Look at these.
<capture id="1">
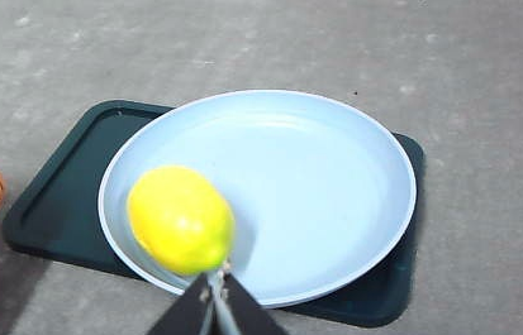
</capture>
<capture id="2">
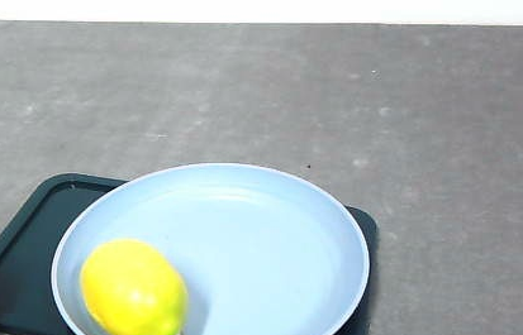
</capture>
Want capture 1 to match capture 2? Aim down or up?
Up
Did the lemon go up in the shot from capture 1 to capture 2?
No
